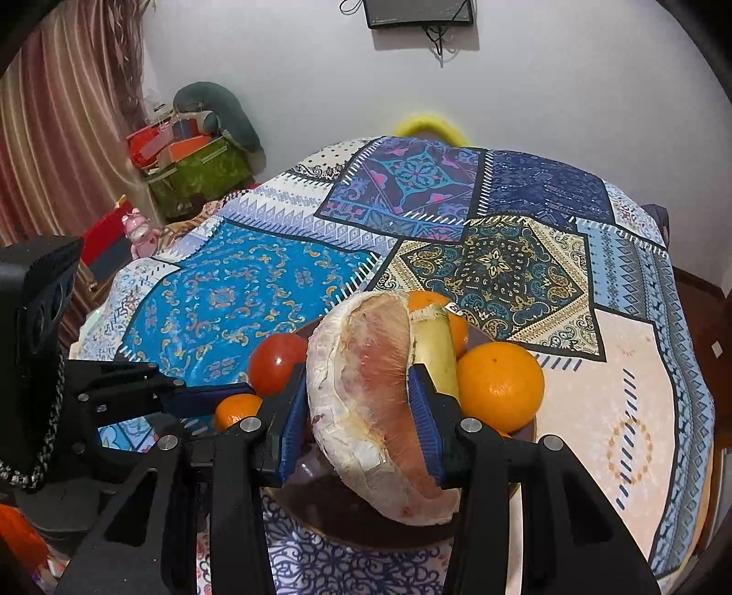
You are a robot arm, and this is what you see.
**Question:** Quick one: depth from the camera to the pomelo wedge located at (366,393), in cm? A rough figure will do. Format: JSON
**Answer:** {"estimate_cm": 10}

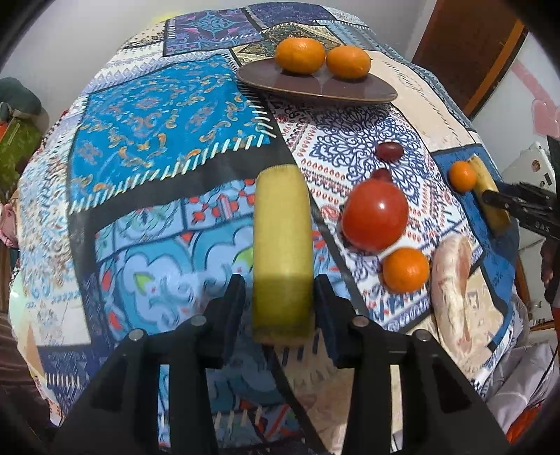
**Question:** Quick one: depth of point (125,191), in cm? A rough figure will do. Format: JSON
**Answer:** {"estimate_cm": 15}

